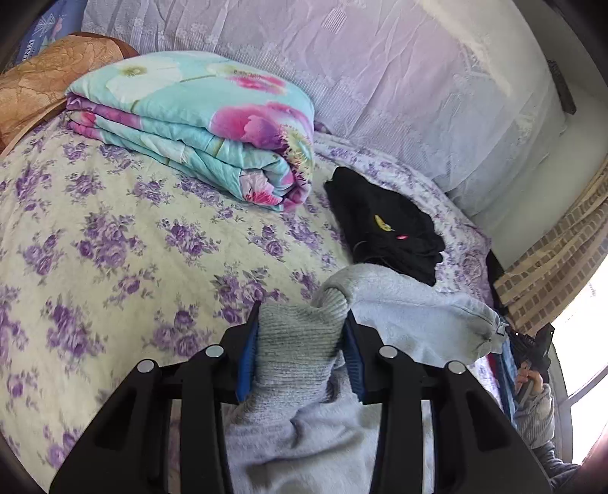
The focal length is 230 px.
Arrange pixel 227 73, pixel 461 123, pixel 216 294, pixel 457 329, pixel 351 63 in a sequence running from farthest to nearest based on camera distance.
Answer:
1. pixel 461 123
2. pixel 351 63
3. pixel 227 73
4. pixel 216 294
5. pixel 457 329

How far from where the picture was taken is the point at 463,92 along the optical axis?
49.5 cm

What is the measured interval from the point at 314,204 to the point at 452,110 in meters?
0.607

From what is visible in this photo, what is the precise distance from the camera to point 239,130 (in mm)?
260

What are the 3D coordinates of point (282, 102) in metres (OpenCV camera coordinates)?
(-0.034, -0.274, 0.372)

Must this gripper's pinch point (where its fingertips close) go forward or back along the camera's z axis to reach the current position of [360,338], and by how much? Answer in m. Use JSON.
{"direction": "back", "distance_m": 0.045}

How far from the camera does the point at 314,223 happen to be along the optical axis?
0.393 meters

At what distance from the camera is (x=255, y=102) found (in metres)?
0.314

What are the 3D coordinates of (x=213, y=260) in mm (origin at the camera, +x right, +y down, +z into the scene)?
(-90, 11, 229)

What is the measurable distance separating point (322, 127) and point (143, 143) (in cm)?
54.2

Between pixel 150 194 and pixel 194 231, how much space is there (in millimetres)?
74

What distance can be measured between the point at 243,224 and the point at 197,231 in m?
0.064

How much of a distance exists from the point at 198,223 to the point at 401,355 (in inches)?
9.54

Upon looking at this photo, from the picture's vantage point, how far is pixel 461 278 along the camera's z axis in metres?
0.745

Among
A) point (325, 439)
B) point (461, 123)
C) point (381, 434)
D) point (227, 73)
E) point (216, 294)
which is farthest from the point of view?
point (461, 123)

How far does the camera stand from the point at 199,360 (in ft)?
0.223

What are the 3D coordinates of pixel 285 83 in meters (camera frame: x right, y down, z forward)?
(-0.039, -0.409, 0.469)

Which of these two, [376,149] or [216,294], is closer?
[216,294]

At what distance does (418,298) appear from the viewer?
0.467 feet

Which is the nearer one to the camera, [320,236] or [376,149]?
[320,236]

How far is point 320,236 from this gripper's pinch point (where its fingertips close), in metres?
0.260

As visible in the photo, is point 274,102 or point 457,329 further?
point 274,102

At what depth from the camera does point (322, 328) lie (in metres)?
0.103

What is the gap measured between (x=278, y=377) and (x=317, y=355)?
2.1 cm

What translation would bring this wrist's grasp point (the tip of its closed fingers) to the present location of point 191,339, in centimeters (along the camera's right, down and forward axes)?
(-9.1, 3.9, 3.9)

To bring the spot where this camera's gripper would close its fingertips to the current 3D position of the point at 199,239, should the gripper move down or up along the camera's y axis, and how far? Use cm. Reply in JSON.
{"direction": "up", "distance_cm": 4.6}

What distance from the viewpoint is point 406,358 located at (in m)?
0.068
